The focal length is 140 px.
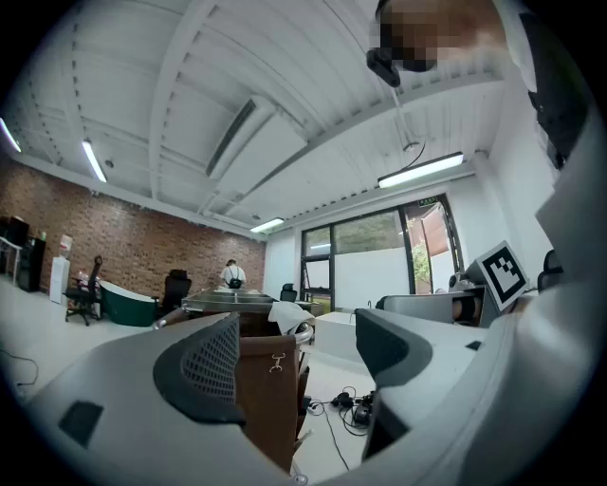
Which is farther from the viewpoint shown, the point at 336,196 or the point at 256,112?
the point at 336,196

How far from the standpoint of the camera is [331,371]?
5.105ft

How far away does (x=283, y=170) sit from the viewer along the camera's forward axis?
6.584ft

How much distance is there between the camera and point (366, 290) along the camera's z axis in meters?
2.87

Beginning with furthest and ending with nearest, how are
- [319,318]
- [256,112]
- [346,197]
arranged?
[346,197]
[319,318]
[256,112]

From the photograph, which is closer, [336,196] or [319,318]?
[319,318]

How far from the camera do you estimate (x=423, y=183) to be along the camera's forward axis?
2075mm

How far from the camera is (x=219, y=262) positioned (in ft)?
12.24

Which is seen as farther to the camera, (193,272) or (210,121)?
(193,272)

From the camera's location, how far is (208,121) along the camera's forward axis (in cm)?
127.5

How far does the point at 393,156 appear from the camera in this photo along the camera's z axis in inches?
72.32

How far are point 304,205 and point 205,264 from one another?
3.08m

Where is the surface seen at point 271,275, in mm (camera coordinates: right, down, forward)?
(-1040, 1167, 4651)

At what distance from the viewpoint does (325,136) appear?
5.084 feet

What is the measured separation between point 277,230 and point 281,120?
3742 mm

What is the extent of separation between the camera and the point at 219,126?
138.9cm

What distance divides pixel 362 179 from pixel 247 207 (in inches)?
109.29

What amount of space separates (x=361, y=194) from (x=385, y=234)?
103.3 cm

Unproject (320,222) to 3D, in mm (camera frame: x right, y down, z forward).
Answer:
(475, -505, 3879)

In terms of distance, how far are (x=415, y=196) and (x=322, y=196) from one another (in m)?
1.95

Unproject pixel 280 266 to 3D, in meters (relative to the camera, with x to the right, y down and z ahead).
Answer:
(-0.718, 0.809, 4.483)

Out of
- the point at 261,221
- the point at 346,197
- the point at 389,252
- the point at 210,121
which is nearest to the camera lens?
the point at 210,121

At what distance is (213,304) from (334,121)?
2104mm
